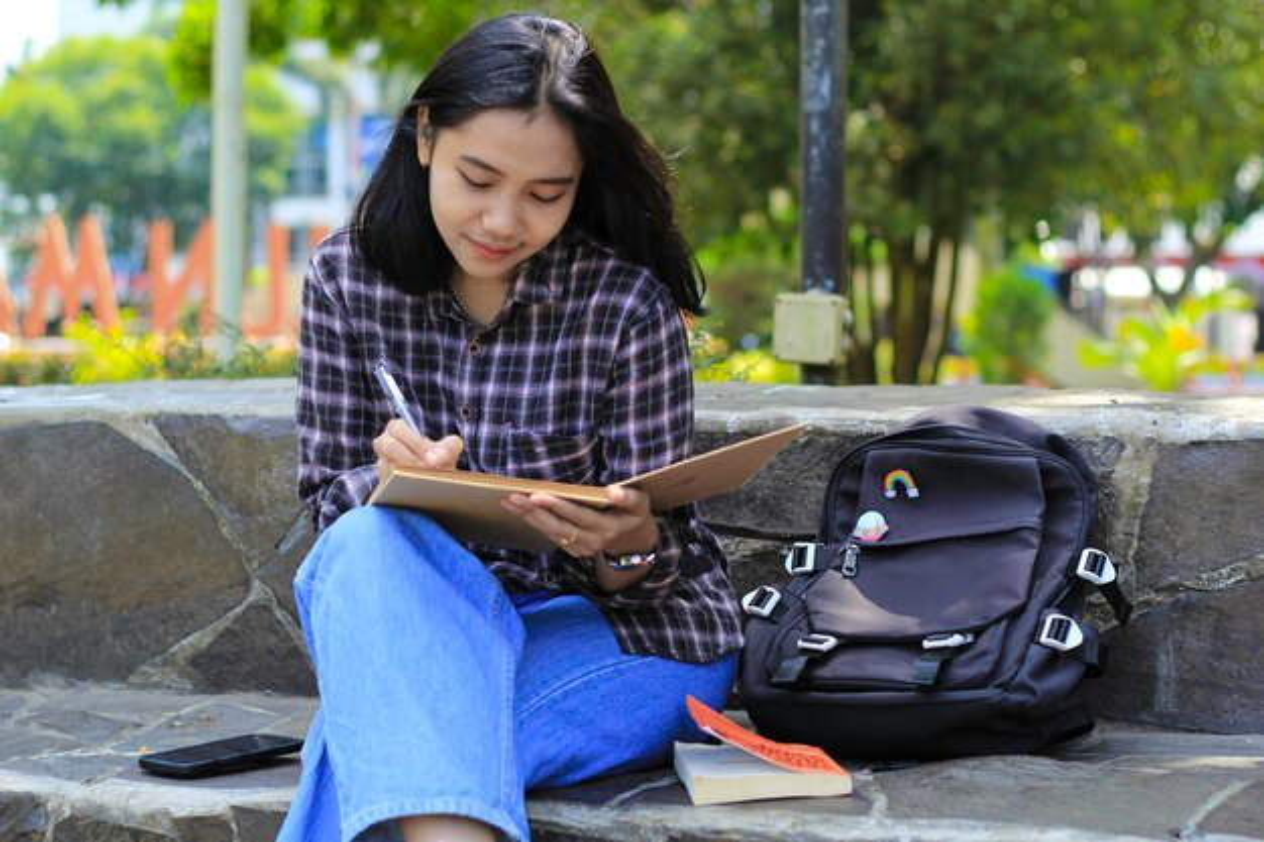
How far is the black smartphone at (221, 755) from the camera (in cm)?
287.7
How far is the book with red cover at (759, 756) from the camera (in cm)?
244.3
